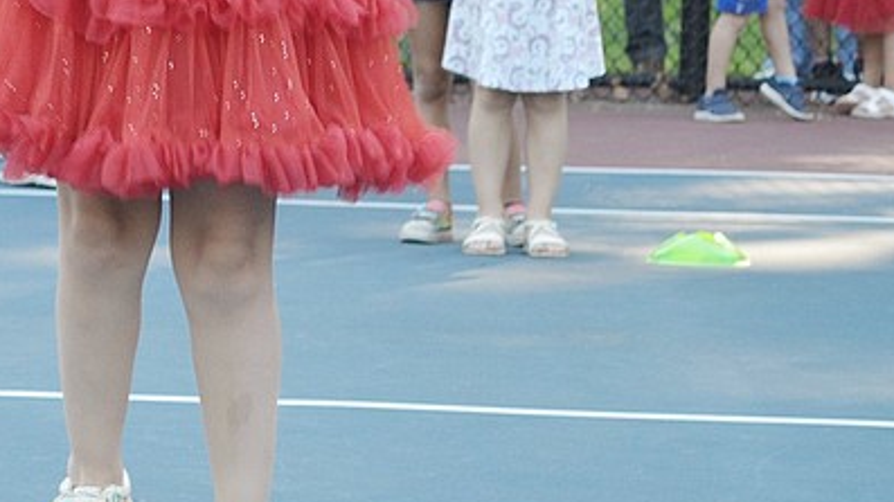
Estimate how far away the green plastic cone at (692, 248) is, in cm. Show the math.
Opposite edges: (648, 256), (748, 259)
Real size ≈ 24.8 cm
Apparent size = sqrt((748 - 648)^2 + (259 - 256)^2) = 100 px
Focal length ≈ 2680 px
Distance = focal length * real size / apparent size = 2680 * 24.8 / 100 = 664.6 cm
